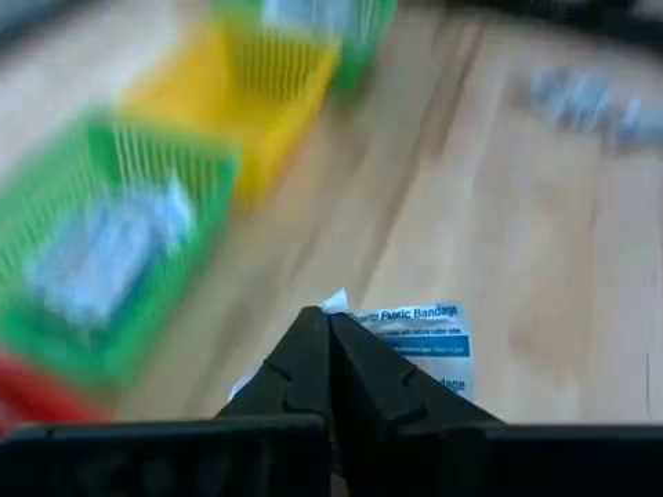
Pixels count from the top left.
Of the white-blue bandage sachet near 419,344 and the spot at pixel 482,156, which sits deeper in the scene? The spot at pixel 482,156.
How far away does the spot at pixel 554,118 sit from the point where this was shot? 16.2 inches.
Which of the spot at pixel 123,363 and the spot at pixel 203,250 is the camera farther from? The spot at pixel 203,250.
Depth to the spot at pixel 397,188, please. 13.3 inches.
